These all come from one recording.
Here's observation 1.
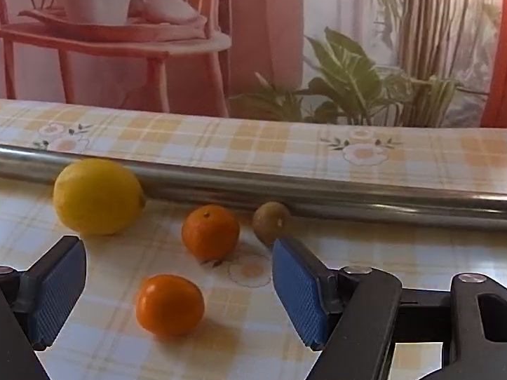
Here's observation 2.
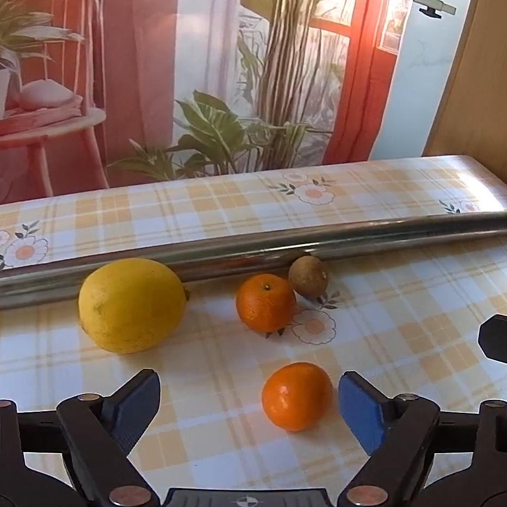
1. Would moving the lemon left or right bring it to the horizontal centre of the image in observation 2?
Right.
